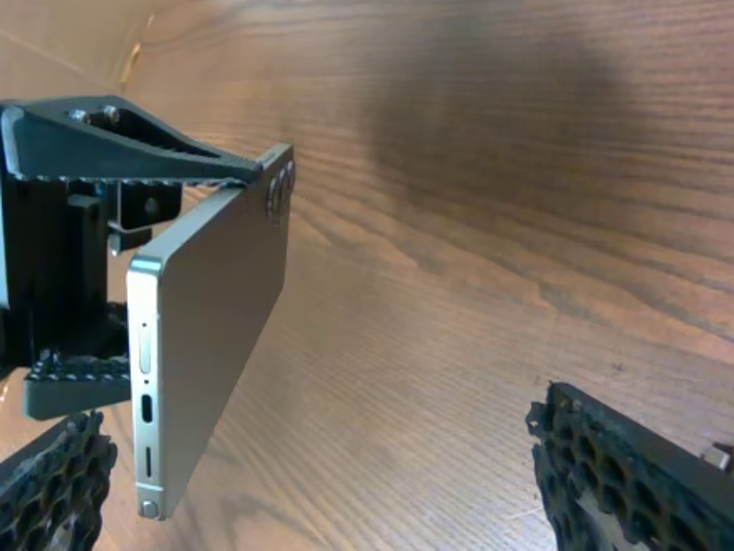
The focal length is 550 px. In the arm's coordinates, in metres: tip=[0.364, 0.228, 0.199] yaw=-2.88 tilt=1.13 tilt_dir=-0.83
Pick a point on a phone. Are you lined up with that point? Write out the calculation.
Phone: pixel (206, 273)
Spot straight below the gripper: (650, 505)
Gap right in the image ≈ -0.047 m
Gap up in the image ≈ 0.053 m
Image right, in the arm's axes = (cos(yaw), sin(yaw)) = (cos(-2.88), sin(-2.88)) = (-0.966, -0.259)
Image up, in the arm's axes = (-sin(yaw), cos(yaw)) = (0.259, -0.966)
Move = gap right × image right + gap up × image up = -0.047 × (-0.966, -0.259) + 0.053 × (0.259, -0.966) = (0.059, -0.039) m
New position = tip + move = (0.364, 0.228) + (0.059, -0.039) = (0.423, 0.189) m
Distance to move = √(0.059² + (-0.039)²) = 0.071 m
Lined up (within 0.02 m)? 0.071 ≥ 0.02, so no
